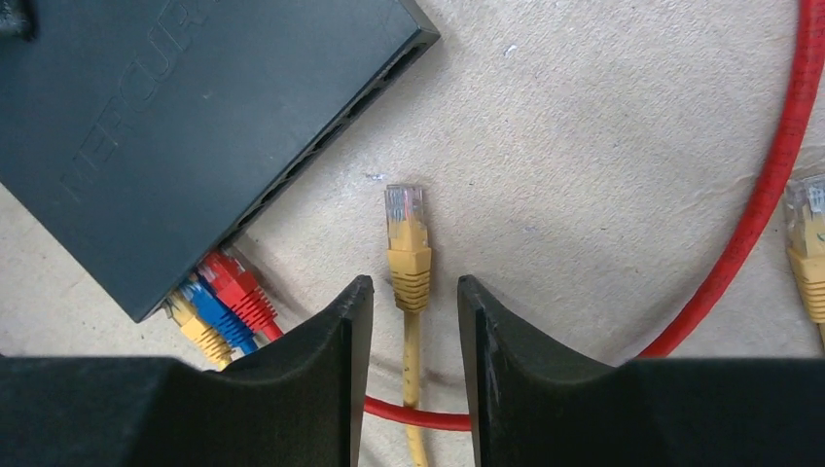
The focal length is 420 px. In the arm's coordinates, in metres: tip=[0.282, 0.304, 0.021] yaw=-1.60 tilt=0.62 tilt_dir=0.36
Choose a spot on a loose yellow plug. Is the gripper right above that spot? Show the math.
Loose yellow plug: at (407, 238)
Going straight down, the gripper lands at: (415, 313)
Gap right in the image ~ -0.002 m
Gap up in the image ~ 0.027 m
Image right, in the arm's axes = (cos(yaw), sin(yaw)) = (cos(-1.60), sin(-1.60)) = (-0.029, -1.000)
Image up, in the arm's axes = (-sin(yaw), cos(yaw)) = (1.000, -0.029)
Move = gap right * image right + gap up * image up = -0.002 * (-0.029, -1.000) + 0.027 * (1.000, -0.029) = (0.027, 0.001) m
Goal = tip + move = (0.282, 0.304) + (0.027, 0.001) = (0.309, 0.305) m
Length of the move = sqrt(0.027**2 + 0.001**2) = 0.027 m
Lined up (within 0.02 m)? 0.027 >= 0.02, so no
